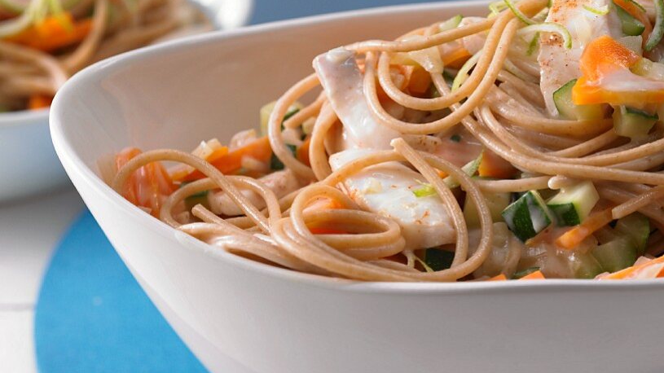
How far do you reckon the orange carrot strip near [236, 157] is from the spaghetti near [529, 143]? 0.070 m.
